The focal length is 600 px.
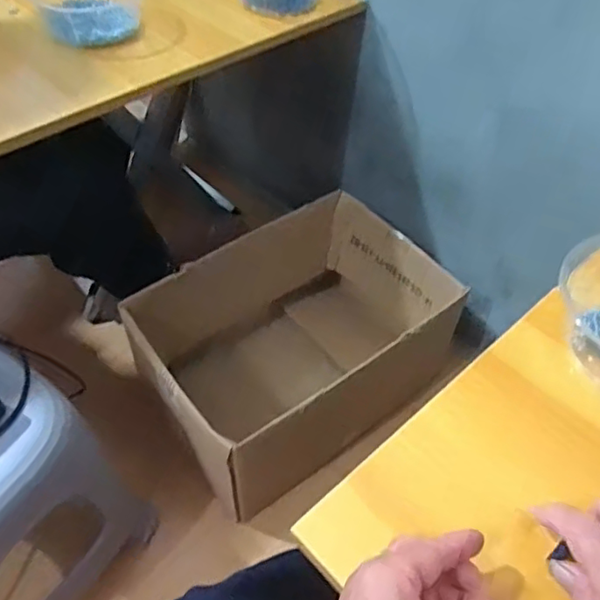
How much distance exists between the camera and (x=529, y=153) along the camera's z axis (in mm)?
765

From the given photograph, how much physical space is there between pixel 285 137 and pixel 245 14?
0.500 m

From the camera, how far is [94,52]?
28.50 inches

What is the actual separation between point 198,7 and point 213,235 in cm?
39.0

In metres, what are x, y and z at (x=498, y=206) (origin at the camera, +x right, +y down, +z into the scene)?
(0.275, -0.129, 0.830)

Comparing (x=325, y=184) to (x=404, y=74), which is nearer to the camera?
(x=404, y=74)

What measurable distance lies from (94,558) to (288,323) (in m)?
0.464

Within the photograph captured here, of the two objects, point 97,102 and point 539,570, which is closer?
point 539,570

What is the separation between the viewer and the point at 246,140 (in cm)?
131.4

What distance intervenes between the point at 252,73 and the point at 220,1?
1.357ft

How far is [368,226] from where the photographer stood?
95.1 centimetres

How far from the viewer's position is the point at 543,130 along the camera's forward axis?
0.741m

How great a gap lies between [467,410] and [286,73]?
3.173ft

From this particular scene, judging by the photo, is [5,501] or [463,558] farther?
[5,501]

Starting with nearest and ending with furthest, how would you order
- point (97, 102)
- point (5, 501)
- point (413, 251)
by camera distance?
point (5, 501)
point (97, 102)
point (413, 251)

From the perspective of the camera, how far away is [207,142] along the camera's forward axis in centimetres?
134.5

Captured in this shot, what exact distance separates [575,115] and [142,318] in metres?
0.609

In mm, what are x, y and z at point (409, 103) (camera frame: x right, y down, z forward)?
(159, -285, 867)

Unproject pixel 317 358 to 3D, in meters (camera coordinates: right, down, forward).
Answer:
(0.028, 0.095, 0.972)

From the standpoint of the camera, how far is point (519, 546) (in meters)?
0.348

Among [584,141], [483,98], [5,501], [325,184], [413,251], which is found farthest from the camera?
[325,184]

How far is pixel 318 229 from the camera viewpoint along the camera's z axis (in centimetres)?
98.8

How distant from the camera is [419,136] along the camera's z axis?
2.896 feet
